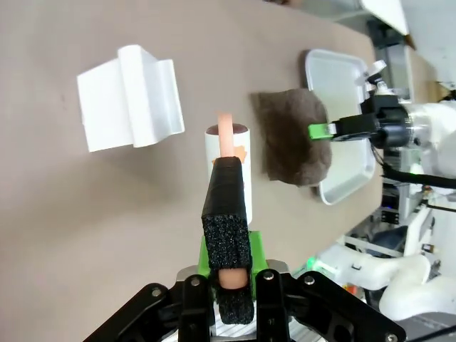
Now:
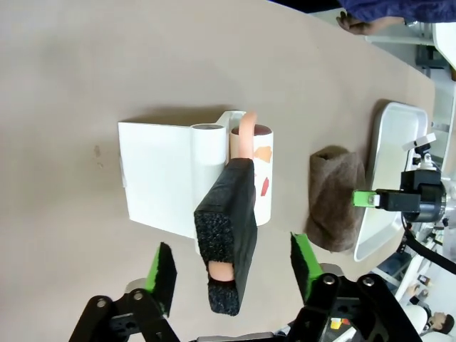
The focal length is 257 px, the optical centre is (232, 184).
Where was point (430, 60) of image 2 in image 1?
[385, 38]
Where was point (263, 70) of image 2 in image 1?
[182, 32]
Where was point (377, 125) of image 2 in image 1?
[306, 69]
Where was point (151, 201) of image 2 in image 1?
[102, 125]
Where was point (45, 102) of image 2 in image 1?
[26, 69]
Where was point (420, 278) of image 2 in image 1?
[423, 247]
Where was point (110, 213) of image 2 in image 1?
[74, 148]
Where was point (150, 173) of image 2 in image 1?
[99, 102]
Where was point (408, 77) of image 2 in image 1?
[333, 31]
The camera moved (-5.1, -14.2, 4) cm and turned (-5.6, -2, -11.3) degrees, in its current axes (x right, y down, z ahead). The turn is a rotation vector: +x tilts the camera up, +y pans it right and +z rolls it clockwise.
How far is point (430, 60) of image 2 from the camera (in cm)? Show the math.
Match in image 1: (385, 38)
Lens distortion: too large to triangulate
Depth ≈ 221.3 cm
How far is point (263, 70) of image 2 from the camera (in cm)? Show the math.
Match in image 1: (182, 32)
Lens distortion: too large to triangulate
Depth ≈ 28.0 cm
